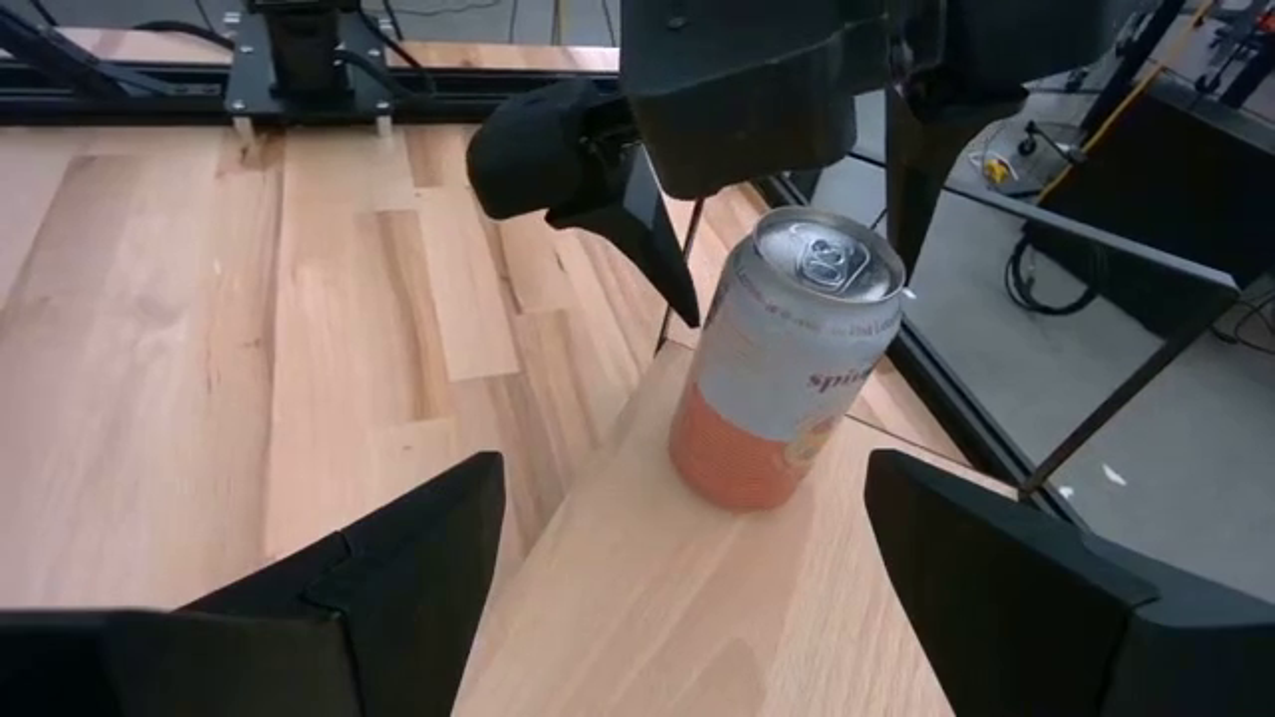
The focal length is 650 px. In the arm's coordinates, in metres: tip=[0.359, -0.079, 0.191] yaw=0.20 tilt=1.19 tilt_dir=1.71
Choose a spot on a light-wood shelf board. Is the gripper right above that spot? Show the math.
Light-wood shelf board: pixel (658, 578)
Where the gripper would land: below the picture
Gap right in the picture ≈ 0.024 m
Gap up in the picture ≈ 0.067 m
Picture right, in the arm's axes = (cos(yaw), sin(yaw)) = (cos(0.20), sin(0.20)) = (0.980, 0.199)
Picture up, in the arm's axes = (-sin(yaw), cos(yaw)) = (-0.199, 0.980)
Move = gap right × picture right + gap up × picture up = 0.024 × (0.980, 0.199) + 0.067 × (-0.199, 0.980) = (0.010, 0.070) m
Goal = tip + move = (0.359, -0.079) + (0.010, 0.070) = (0.369, -0.009) m
Length of the move = √(0.010² + 0.070²) = 0.071 m
Lined up (within 0.02 m)? 0.071 ≥ 0.02, so no
